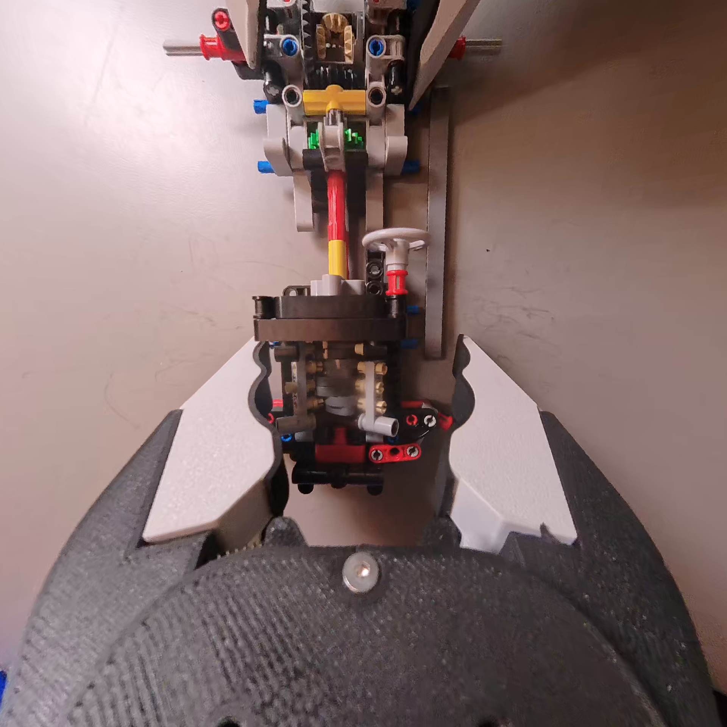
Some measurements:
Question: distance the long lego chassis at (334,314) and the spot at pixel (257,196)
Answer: 9.1 centimeters

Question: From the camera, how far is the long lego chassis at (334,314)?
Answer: 10.7 centimeters

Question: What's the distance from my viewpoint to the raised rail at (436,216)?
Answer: 14.4 centimeters

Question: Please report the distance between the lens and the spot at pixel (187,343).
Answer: 16.7 centimeters

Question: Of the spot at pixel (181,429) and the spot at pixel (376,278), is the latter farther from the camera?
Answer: Yes

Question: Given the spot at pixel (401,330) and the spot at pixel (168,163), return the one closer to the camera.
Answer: The spot at pixel (401,330)

